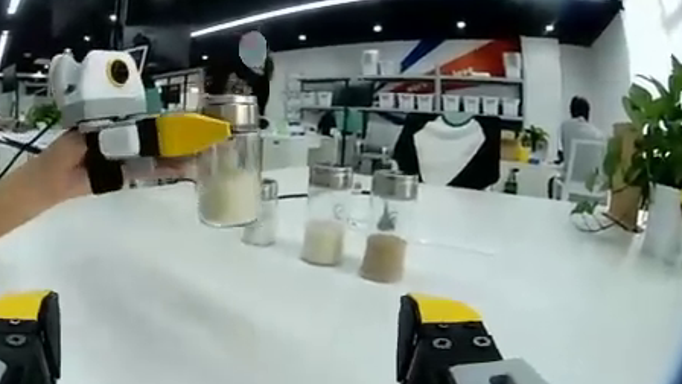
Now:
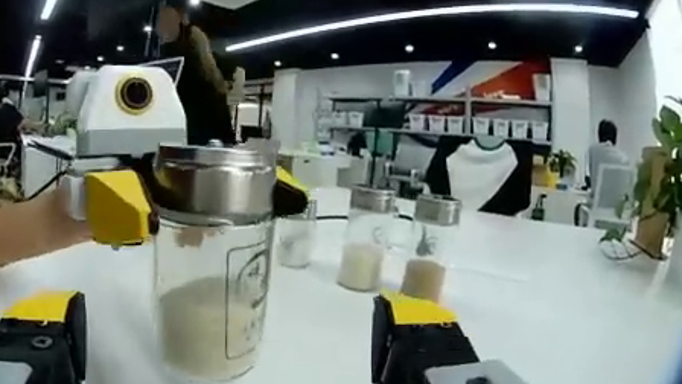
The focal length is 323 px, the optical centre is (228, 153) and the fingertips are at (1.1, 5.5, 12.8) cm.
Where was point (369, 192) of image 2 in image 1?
[327, 170]
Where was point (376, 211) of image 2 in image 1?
[335, 188]
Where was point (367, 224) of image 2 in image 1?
[327, 201]
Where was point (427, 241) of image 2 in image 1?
[389, 216]
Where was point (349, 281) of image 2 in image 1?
[312, 256]
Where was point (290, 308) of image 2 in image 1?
[257, 285]
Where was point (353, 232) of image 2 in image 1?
[314, 209]
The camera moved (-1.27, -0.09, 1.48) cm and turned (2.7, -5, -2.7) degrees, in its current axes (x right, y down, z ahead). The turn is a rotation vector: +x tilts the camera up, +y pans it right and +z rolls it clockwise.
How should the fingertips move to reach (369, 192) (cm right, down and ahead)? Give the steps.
Match in image 1: (327, 170)
Lens distortion: too large to triangulate
Depth by eye ~ 33.5 cm
Right of the camera ~ 15.7 cm
Down from the camera ~ 4.4 cm
From the fingertips = (right, down, depth) - fingertips = (15.7, 4.4, 33.5) - (1.1, 5.5, 12.8) = (14.6, -1.1, 20.7) cm
Is that point where the fingertips would close? no
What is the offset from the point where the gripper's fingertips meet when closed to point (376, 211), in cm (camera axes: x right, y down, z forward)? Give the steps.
Match in image 1: (335, 188)
Lens distortion: too large to triangulate
Depth by eye ~ 32.6 cm
Right of the camera ~ 16.4 cm
Down from the camera ~ 6.3 cm
From the fingertips = (right, down, depth) - fingertips = (16.4, 6.3, 32.6) - (1.1, 5.5, 12.8) = (15.3, 0.8, 19.8) cm
Is that point where the fingertips would close? no
